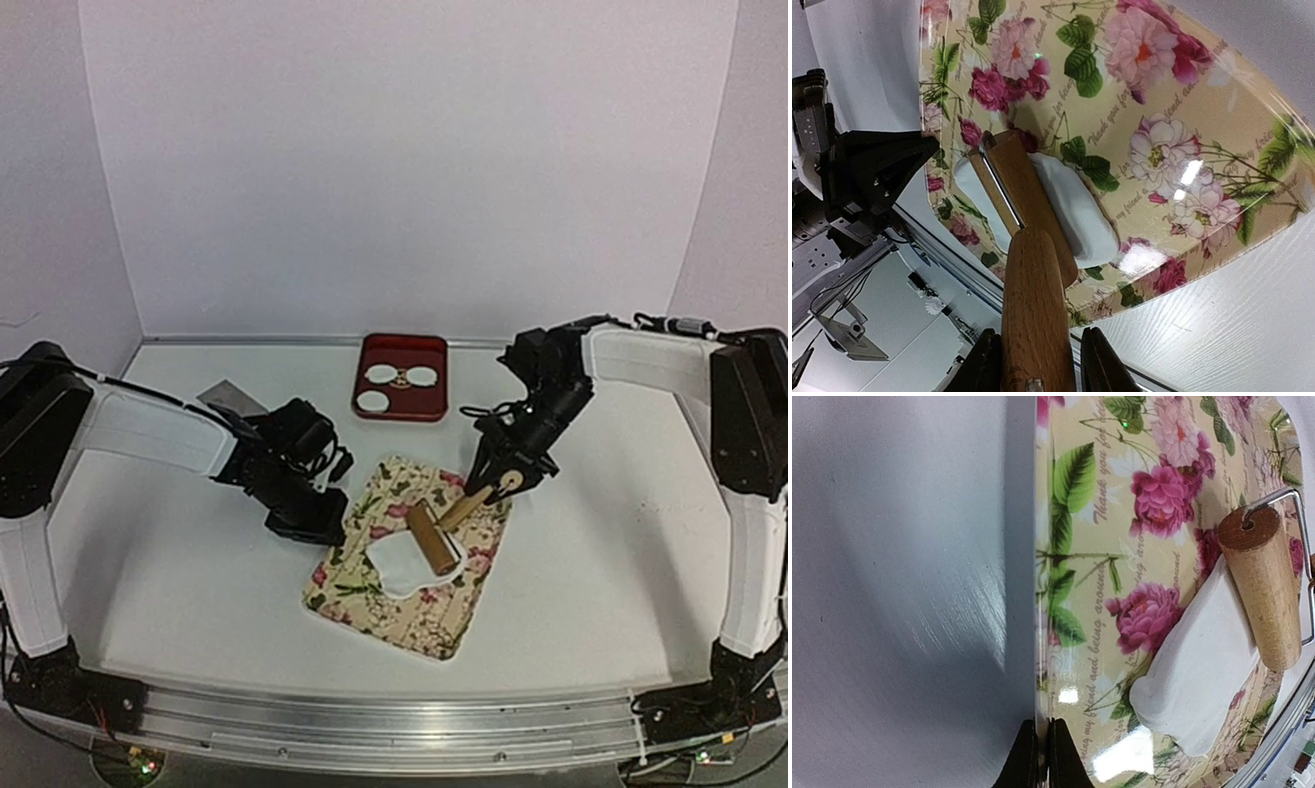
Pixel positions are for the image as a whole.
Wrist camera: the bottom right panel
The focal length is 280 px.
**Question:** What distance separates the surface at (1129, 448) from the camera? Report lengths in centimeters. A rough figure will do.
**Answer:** Approx. 9 centimeters.

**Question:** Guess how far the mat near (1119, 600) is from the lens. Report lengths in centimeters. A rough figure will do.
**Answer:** Approx. 10 centimeters.

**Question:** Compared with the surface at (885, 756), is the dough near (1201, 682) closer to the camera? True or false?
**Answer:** False.

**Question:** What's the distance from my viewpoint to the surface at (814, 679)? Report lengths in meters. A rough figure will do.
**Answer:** Approx. 0.07 meters.

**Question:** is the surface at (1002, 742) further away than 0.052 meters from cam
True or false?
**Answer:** True.

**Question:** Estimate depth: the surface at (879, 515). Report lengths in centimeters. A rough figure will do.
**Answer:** Approx. 7 centimeters.

